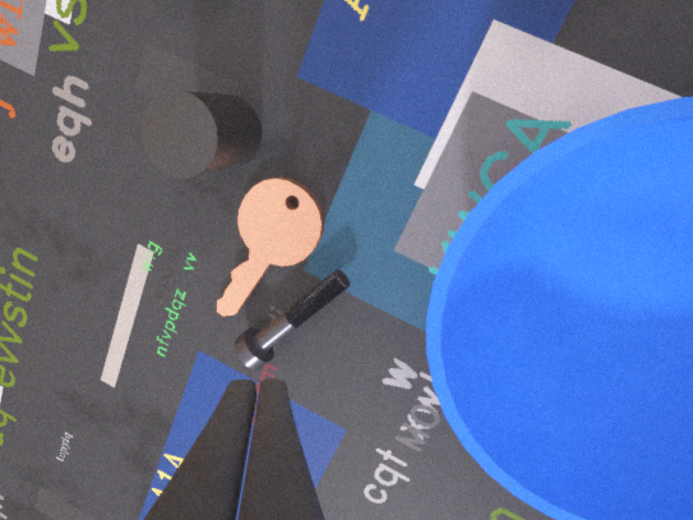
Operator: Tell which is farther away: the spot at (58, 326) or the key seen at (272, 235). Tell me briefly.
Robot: the spot at (58, 326)
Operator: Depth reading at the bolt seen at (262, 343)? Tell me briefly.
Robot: The depth is 0.136 metres.
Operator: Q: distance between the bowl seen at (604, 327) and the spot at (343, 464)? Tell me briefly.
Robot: roughly 0.085 metres
